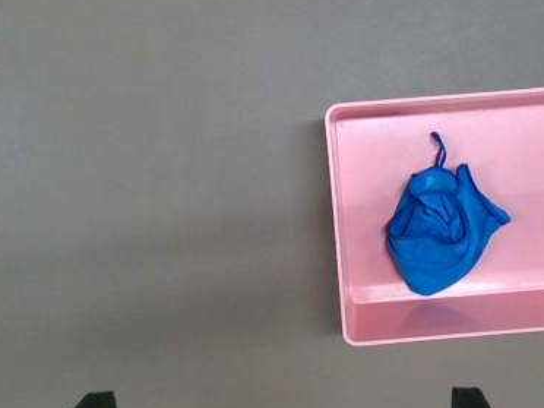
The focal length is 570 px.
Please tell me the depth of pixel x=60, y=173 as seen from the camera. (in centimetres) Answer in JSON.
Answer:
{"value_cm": 67.2}
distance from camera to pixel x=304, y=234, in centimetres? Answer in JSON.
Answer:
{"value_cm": 65.2}
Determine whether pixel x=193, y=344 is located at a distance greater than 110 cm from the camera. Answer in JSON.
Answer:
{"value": false}
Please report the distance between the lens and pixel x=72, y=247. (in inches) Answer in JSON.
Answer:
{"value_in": 26.9}
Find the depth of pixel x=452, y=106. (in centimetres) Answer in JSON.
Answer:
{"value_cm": 60.9}
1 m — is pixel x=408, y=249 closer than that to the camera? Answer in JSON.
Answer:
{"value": true}
